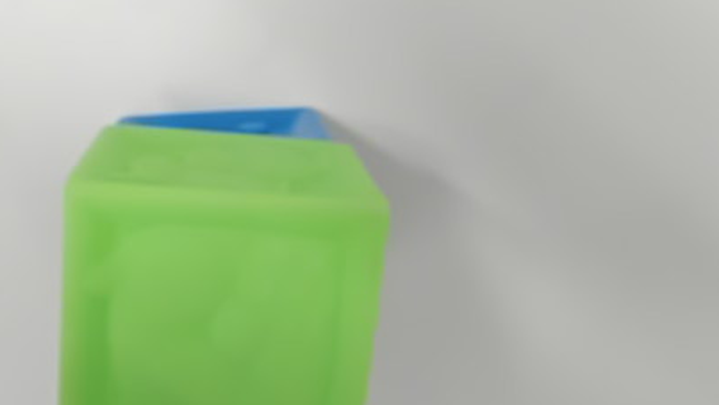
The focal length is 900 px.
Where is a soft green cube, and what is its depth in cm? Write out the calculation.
Location: (223, 264)
Edges: (65, 297), (376, 318)
Span in the image = √((376 - 65)² + (318 - 297)²) = 312 px
Real span ≈ 5.4 cm
Distance from the camera = focal length × real span / span in the image = 900 × 5.4 / 312 = 15.6 cm
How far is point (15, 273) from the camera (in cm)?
26.4
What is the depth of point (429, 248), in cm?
26.2
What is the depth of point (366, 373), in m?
0.160
